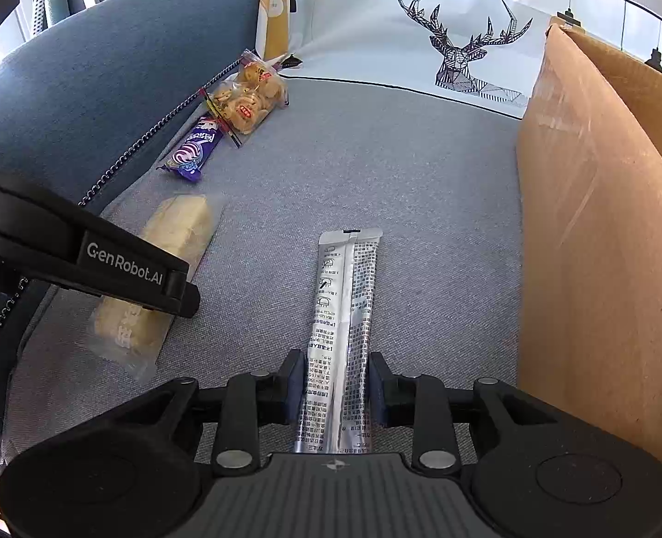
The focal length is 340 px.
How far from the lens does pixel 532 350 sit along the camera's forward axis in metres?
0.146

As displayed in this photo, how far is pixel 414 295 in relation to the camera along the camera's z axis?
0.190 metres

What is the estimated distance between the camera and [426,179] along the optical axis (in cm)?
25.0

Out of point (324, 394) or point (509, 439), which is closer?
point (509, 439)

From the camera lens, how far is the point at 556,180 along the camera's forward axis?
0.160m

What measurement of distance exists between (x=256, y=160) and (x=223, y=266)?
110 mm

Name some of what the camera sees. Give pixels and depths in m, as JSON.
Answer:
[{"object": "silver sachet", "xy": [340, 338], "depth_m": 0.148}, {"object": "box", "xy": [617, 255], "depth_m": 0.086}, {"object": "pale snack", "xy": [174, 237], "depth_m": 0.192}]

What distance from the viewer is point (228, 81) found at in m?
0.302

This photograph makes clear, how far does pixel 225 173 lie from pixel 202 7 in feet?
0.689

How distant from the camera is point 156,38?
0.759ft

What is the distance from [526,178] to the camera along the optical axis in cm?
23.0

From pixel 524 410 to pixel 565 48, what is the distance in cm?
21.6

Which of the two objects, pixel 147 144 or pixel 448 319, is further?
pixel 147 144

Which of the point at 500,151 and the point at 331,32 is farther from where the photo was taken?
the point at 331,32

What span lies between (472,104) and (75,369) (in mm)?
429

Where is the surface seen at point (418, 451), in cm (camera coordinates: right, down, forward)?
(1.7, 3.6, 5.9)

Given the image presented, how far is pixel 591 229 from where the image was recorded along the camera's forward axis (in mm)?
110

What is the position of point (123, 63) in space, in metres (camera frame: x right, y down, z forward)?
(-0.170, -0.169, 0.207)
